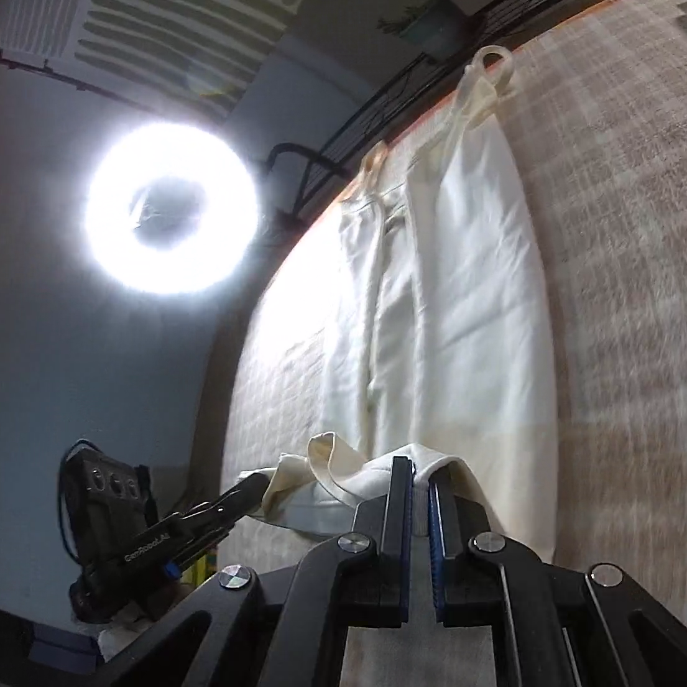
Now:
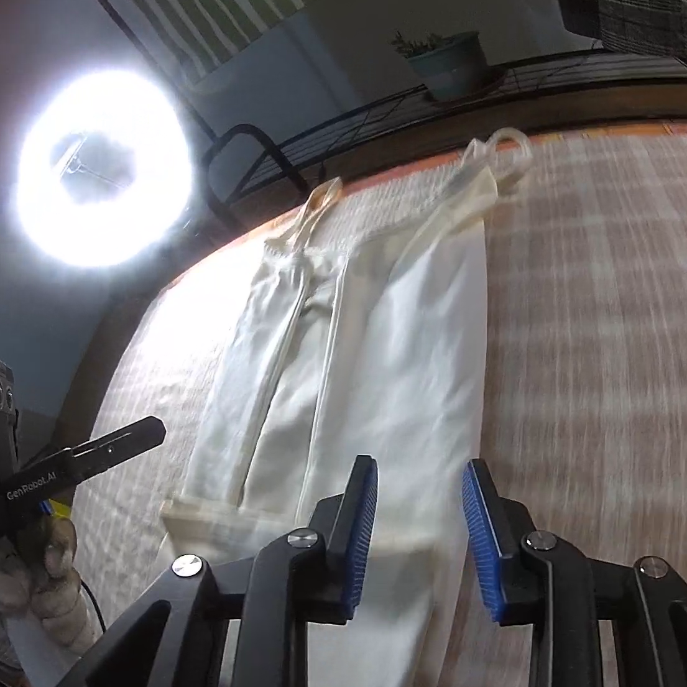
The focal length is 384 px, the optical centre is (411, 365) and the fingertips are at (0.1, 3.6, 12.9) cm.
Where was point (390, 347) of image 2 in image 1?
[455, 214]
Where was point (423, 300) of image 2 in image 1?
[465, 172]
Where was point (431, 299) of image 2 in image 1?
[470, 169]
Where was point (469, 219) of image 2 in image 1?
[480, 114]
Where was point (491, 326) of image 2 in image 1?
[521, 171]
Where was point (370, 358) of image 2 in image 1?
[443, 228]
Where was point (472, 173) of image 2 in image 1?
[470, 84]
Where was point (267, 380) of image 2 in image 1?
[371, 286]
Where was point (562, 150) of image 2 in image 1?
[537, 47]
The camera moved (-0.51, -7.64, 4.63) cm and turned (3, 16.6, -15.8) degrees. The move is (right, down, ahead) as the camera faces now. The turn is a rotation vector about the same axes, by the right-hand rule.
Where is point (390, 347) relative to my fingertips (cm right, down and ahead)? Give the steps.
Same point in image 1: (455, 214)
Lens distortion: too large to triangulate
Depth ≈ 20.6 cm
Right of the camera = (x − centre x) × depth ÷ focal length = (390 − 411) × 20.6 ÷ 384 = -1.1 cm
Down from the camera = (y − centre y) × depth ÷ focal length = (347 − 365) × 20.6 ÷ 384 = -1.0 cm
From the fingertips = (right, down, depth) − fingertips = (-1.1, -1.0, 20.6) − (0.1, 3.6, 12.9) = (-1.2, -4.6, 7.7) cm
Is that point where the fingertips would close? no
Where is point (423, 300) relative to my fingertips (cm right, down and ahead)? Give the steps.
Same point in image 1: (465, 172)
Lens distortion: too large to triangulate
Depth ≈ 21.0 cm
Right of the camera = (x − centre x) × depth ÷ focal length = (423 − 411) × 21.0 ÷ 384 = 0.7 cm
Down from the camera = (y − centre y) × depth ÷ focal length = (300 − 365) × 21.0 ÷ 384 = -3.6 cm
From the fingertips = (right, down, depth) − fingertips = (0.7, -3.6, 21.0) − (0.1, 3.6, 12.9) = (0.6, -7.2, 8.1) cm
Is that point where the fingertips would close? no
